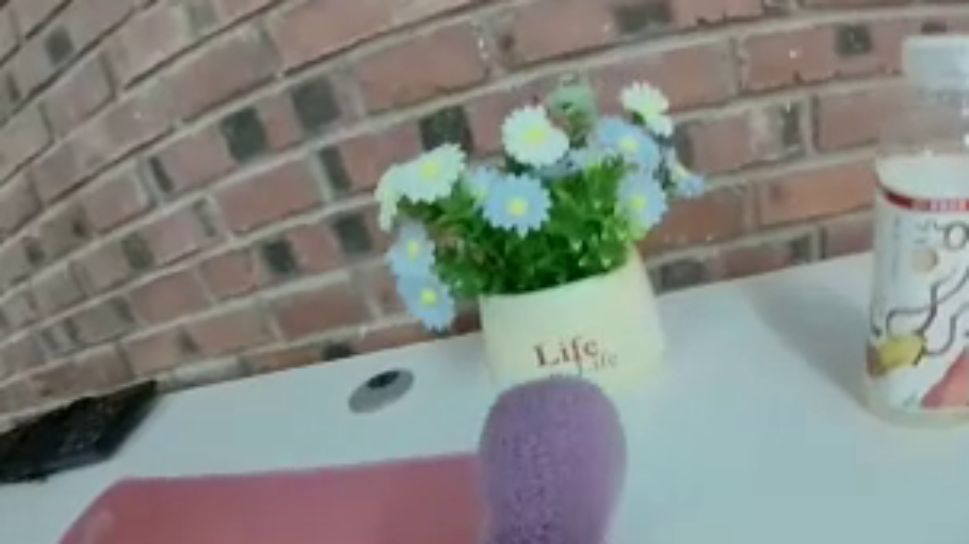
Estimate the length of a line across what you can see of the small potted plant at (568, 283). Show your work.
Actual size ≈ 16.8 cm
Opposite edges: (504, 122), (608, 383)
Size in pixels = √((608 − 504)² + (383 − 122)²) = 281 px
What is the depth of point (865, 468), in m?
0.20
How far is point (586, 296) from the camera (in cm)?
28.4
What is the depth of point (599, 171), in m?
0.25
